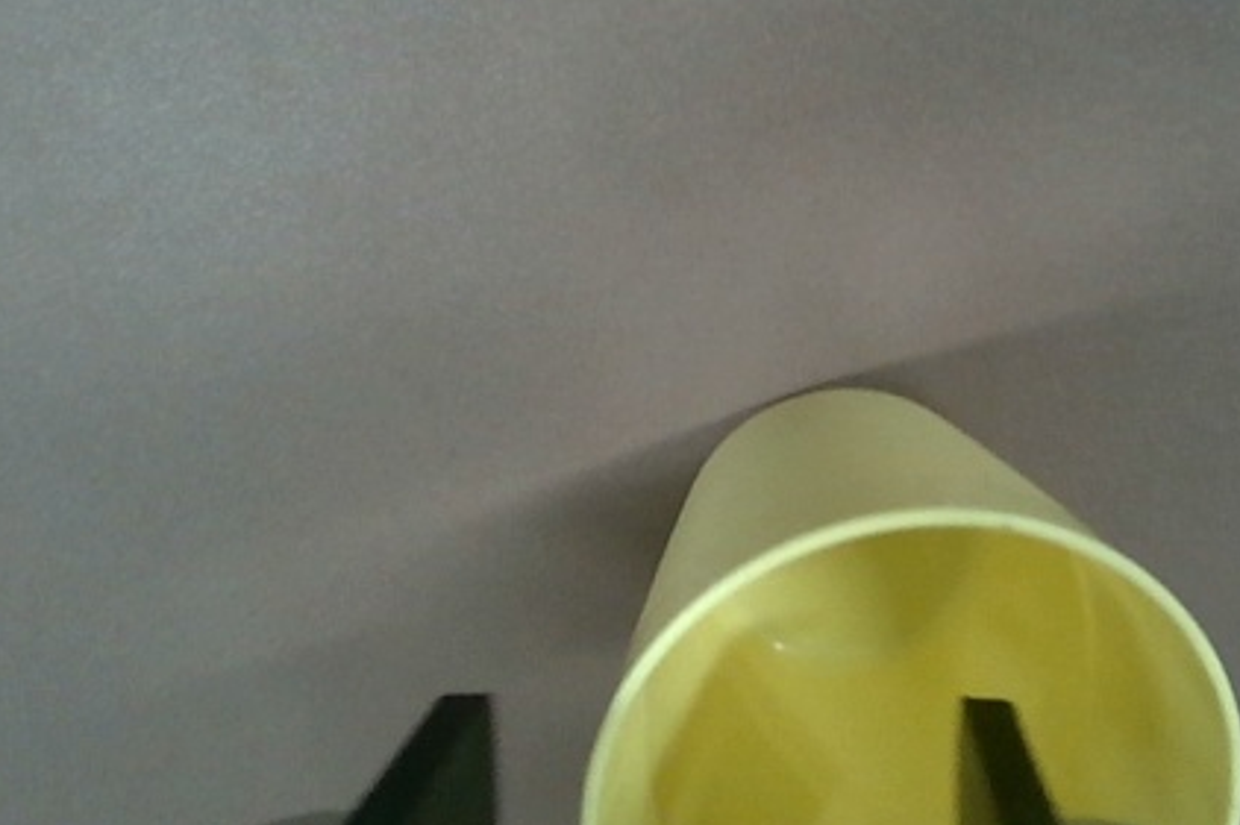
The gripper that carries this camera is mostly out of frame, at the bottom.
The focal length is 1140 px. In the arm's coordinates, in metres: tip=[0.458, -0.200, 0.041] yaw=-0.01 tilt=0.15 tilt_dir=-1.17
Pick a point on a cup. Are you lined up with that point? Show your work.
Cup: at (859, 576)
Where the gripper would land: (722, 792)
Error right in the picture ≈ 0.025 m
Error up in the picture ≈ 0.013 m
Picture right, in the arm's axes = (cos(yaw), sin(yaw)) = (cos(-0.01), sin(-0.01)) = (1.000, -0.010)
Picture up, in the arm's axes = (-sin(yaw), cos(yaw)) = (0.010, 1.000)
Move = error right · picture right + error up · picture up = 0.025 · (1.000, -0.010) + 0.013 · (0.010, 1.000) = (0.025, 0.013) m
Goal = tip + move = (0.458, -0.200) + (0.025, 0.013) = (0.483, -0.187) m
Distance to move = √(0.025² + 0.013²) = 0.028 m
Lined up (within 0.02 m)? 0.028 ≥ 0.02, so no
